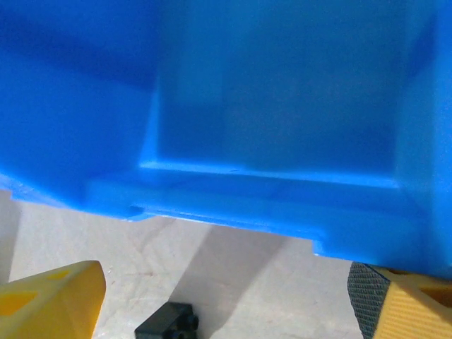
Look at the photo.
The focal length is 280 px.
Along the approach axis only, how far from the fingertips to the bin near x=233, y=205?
0.4 inches
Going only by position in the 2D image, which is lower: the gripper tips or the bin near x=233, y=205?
the gripper tips
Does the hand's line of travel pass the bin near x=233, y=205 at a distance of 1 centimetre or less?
no
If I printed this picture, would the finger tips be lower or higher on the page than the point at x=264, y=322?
higher
